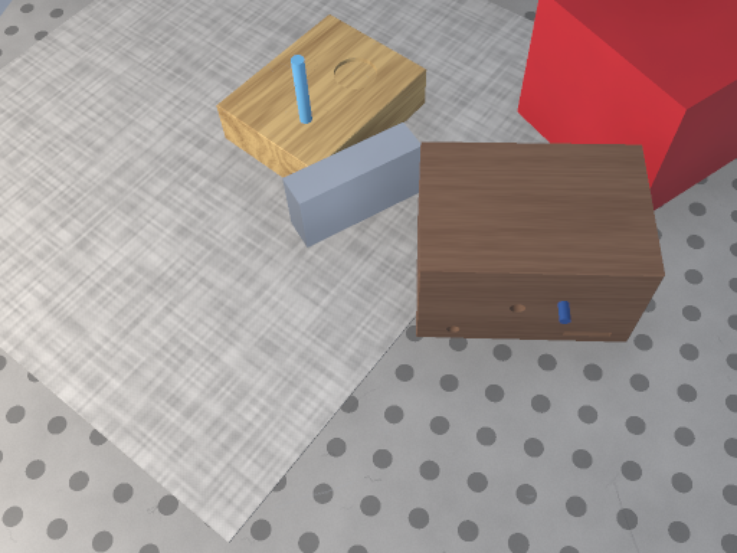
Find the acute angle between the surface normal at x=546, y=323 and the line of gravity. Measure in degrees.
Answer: 90
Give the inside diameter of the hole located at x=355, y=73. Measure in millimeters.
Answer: 27
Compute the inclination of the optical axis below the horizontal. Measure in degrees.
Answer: 59
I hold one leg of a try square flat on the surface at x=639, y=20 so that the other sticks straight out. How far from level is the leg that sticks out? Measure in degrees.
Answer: 90
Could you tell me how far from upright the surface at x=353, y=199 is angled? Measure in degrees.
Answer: 0
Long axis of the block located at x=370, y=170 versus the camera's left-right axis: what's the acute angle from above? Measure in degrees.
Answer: 30
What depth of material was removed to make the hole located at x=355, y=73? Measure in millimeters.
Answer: 3
